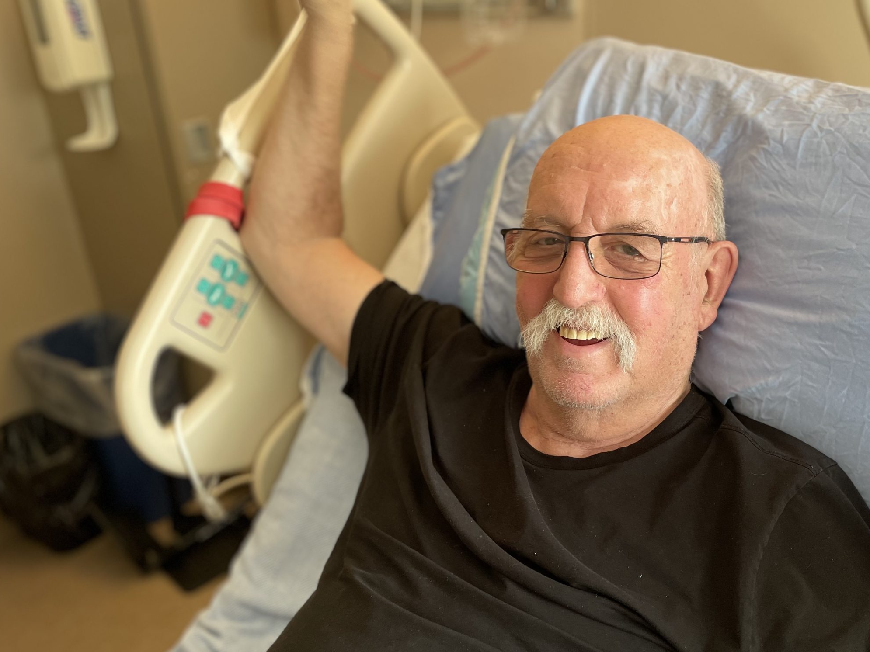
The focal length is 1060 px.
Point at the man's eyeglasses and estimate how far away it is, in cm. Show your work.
Pixel: (598, 251)
Endpoints: (506, 249), (708, 241)
Apparent size = √((708 − 506)² + (249 − 241)²) = 202 px
Actual size ≈ 13.5 cm
Depth = focal length × actual size / apparent size = 1060 × 13.5 / 202 = 70.8 cm
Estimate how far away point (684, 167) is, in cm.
71.6
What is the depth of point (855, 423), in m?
0.694
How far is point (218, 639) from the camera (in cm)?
90.2
